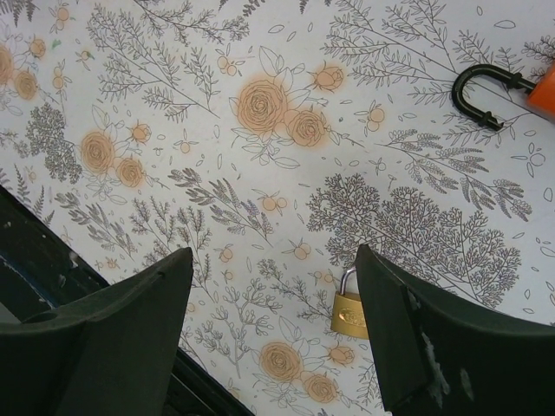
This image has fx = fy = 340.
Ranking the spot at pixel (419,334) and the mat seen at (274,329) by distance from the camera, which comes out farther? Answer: the mat seen at (274,329)
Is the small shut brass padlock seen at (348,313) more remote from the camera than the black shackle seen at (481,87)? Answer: yep
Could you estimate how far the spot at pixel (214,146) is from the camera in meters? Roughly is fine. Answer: around 0.29 metres
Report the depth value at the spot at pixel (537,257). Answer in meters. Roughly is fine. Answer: around 0.23 metres
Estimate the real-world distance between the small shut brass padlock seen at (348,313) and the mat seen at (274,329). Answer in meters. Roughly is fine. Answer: around 0.07 metres
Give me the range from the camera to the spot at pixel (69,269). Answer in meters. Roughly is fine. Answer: around 0.36 metres
